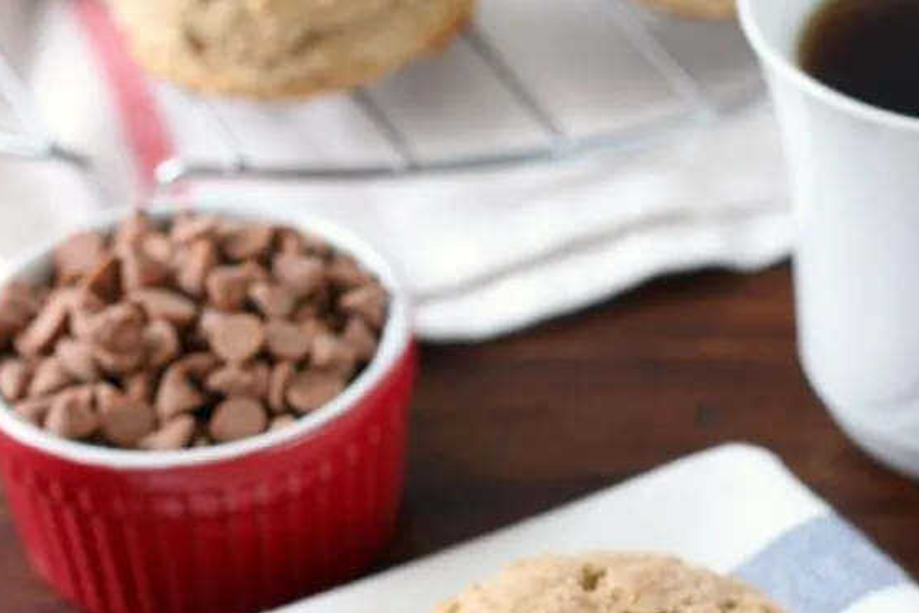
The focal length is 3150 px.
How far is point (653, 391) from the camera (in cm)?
63.4
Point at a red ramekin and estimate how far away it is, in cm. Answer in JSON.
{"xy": [213, 495], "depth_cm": 56.0}
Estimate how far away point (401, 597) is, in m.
0.559
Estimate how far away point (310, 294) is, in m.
0.583
